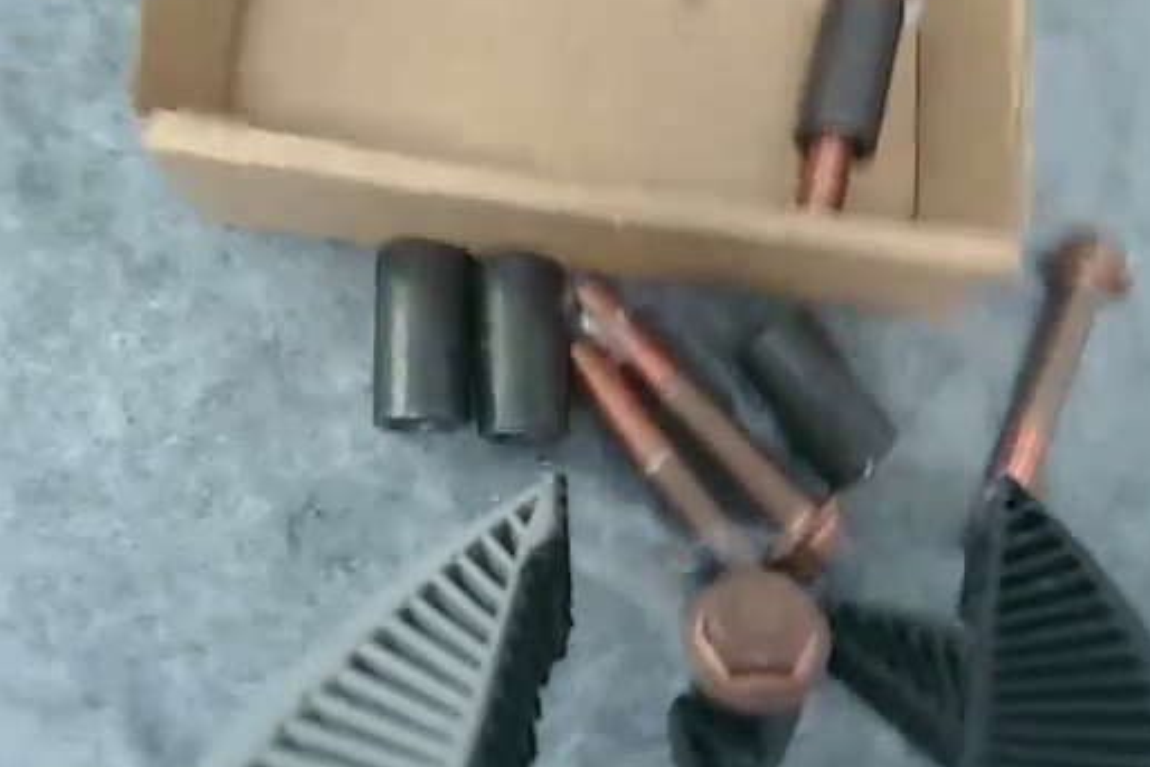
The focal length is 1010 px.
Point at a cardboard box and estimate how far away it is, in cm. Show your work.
Location: (569, 224)
Edge pixels: (133, 84), (1028, 84)
Span in pixels = 1028 - 133 = 895 px
True span ~ 16.1 cm
Distance from the camera = focal length * true span / span in pixels = 1010 * 16.1 / 895 = 18.2 cm
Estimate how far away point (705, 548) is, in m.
0.20
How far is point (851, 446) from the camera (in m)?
0.20
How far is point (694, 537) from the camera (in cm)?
20.2
